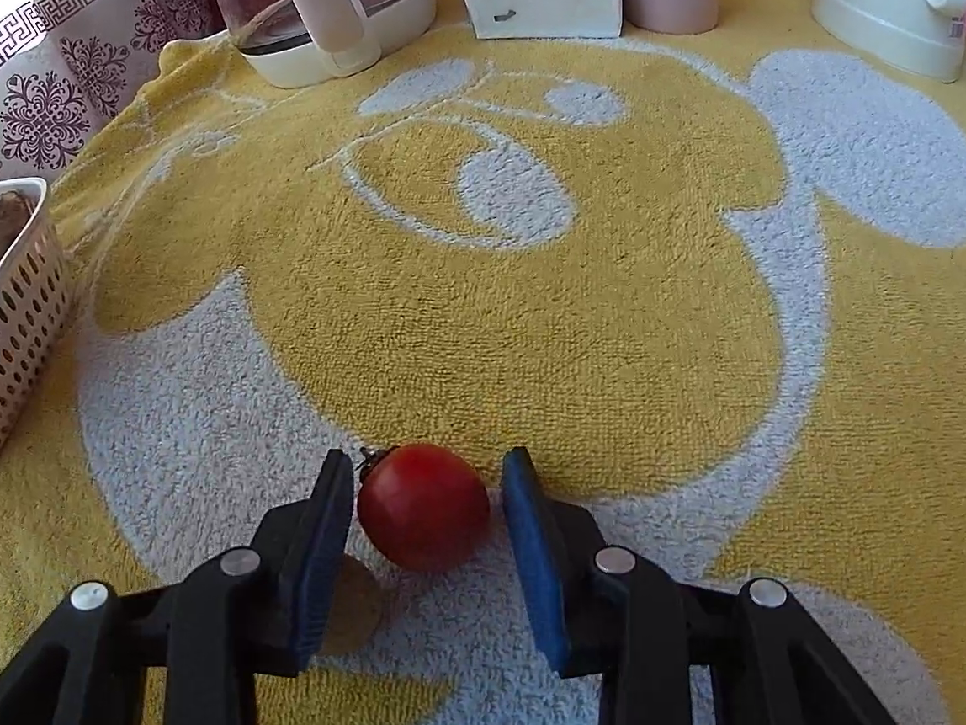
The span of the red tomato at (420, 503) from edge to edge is 0.027 m.
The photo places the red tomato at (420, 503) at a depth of 0.103 m.
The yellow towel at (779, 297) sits 0.131 m from the camera.
